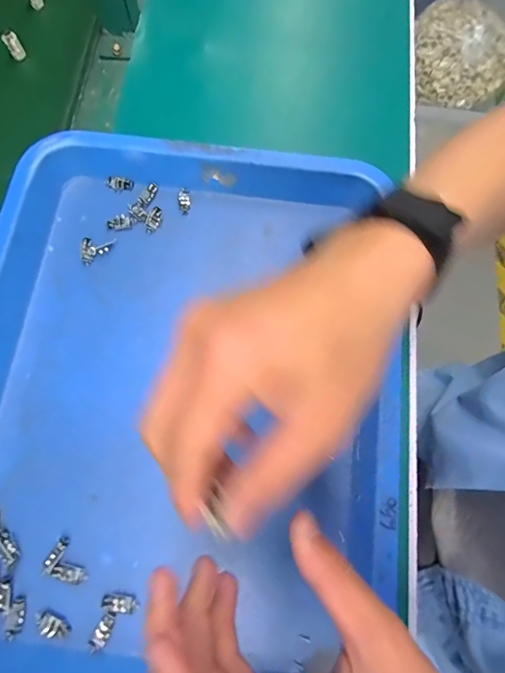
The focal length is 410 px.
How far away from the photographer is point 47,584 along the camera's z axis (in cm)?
29.7

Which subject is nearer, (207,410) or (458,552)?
(207,410)

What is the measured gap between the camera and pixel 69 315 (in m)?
0.354

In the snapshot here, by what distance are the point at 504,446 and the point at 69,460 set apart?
33.0 cm

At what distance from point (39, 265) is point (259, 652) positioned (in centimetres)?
35.8

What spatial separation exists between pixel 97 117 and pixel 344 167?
26.4 cm

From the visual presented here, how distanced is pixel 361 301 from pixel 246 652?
0.268 metres

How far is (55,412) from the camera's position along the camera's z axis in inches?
13.14

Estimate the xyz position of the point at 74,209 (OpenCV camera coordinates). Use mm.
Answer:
(-169, -122, 387)

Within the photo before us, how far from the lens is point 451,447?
0.352m

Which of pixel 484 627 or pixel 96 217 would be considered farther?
pixel 96 217

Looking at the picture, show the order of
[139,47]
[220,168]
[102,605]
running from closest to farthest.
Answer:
1. [102,605]
2. [220,168]
3. [139,47]

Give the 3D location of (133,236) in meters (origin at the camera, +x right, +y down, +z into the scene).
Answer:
(-0.110, -0.093, 0.377)

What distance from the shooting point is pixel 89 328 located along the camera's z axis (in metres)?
0.353

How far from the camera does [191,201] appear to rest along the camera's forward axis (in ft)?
1.272

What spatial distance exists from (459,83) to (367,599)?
1197 millimetres

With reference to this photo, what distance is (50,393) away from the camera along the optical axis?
0.337 meters

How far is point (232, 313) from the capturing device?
0.168m

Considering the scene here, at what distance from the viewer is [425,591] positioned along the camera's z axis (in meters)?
0.410

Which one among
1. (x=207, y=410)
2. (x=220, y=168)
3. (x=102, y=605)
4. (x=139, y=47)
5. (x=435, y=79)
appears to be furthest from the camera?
(x=435, y=79)

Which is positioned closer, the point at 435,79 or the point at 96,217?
the point at 96,217

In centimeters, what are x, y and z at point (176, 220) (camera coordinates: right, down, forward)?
(-7.2, -11.0, 38.3)

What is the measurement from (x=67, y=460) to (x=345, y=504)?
223mm
